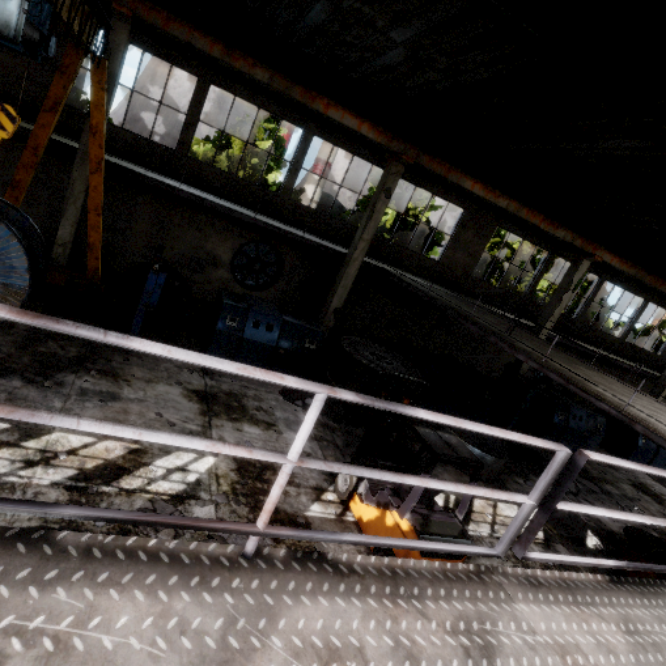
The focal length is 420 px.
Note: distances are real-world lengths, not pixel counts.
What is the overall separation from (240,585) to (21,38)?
21.8ft

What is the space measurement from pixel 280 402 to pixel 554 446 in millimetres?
10194

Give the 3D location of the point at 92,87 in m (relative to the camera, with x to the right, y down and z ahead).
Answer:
(-5.71, -5.84, 9.16)

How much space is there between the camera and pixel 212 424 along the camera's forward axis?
30.2 ft

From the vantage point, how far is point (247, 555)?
1431 millimetres

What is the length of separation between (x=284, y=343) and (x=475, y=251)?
471 inches

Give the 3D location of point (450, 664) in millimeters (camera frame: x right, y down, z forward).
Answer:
(370, 1058, 1445)

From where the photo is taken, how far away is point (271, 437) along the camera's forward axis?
9769 millimetres

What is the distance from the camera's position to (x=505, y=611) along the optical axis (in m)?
1.79

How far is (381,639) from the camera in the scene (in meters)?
1.41

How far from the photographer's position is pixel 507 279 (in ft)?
102

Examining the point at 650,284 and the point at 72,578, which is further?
the point at 650,284

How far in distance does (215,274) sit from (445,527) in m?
12.6

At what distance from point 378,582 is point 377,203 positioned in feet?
45.7

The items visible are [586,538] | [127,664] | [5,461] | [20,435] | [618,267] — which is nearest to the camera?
[127,664]

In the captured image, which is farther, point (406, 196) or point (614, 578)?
point (406, 196)

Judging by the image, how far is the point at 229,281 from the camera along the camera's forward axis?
16.7 metres

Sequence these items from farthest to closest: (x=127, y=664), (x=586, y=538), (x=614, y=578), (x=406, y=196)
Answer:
(x=406, y=196), (x=586, y=538), (x=614, y=578), (x=127, y=664)

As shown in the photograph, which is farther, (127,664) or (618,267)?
(618,267)

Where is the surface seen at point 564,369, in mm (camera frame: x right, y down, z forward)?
(5072, 769, 9780)

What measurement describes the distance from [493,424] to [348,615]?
17.9 metres

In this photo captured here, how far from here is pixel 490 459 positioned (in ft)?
40.5

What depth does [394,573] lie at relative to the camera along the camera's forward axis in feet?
5.55
